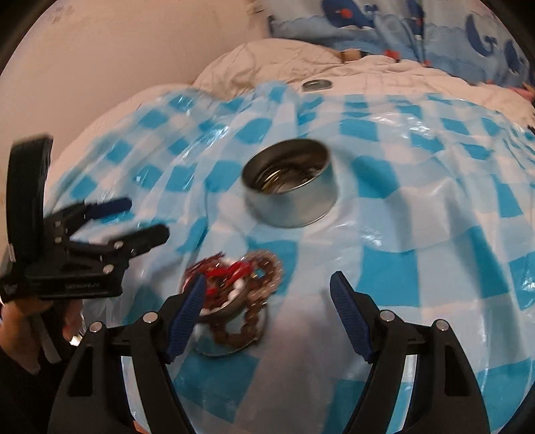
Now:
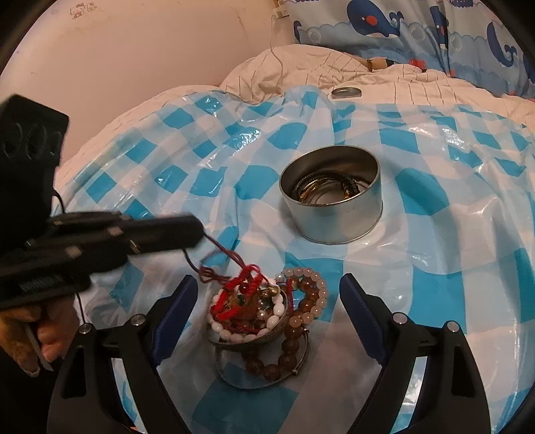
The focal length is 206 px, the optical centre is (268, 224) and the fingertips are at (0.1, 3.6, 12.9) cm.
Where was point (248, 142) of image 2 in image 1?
[218, 138]
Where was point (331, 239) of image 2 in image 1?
[289, 224]
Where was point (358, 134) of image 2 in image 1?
[320, 126]
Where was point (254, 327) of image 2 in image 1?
[220, 301]
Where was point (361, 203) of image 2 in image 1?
[311, 190]
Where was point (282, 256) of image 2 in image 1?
[245, 241]
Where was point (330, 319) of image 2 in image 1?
[286, 294]
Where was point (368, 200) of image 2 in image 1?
[319, 188]
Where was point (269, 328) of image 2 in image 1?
[229, 301]
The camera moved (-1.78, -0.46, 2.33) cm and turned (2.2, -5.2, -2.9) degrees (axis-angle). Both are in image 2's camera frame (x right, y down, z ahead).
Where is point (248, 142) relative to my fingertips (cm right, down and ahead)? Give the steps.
Same point in image 1: (218, 138)
Lens distortion: small
Without the rotation = (218, 138) rotated by (-2.2, 5.2, 2.9) degrees = (242, 147)
Parallax in x = 242 - 248 = -6 px, too small to triangulate
Estimated depth ≈ 32.3 cm
Right of the camera ≈ -3.3 cm
Down from the camera ≈ -13.6 cm
Offset = (right, down, depth) - fingertips = (-3.3, -13.6, 32.3) - (0.1, 3.6, 12.9) = (-3.4, -17.2, 19.4) cm
Between the fingers? no
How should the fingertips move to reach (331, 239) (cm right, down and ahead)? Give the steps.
Same point in image 1: (289, 224)
Lens distortion: too large to triangulate
Estimated depth ≈ 17.7 cm
Right of the camera ≈ 5.6 cm
Down from the camera ≈ 1.4 cm
Offset = (right, down, depth) - fingertips = (5.6, 1.4, 17.7) - (0.1, 3.6, 12.9) = (5.5, -2.2, 4.8) cm
Between the fingers? no
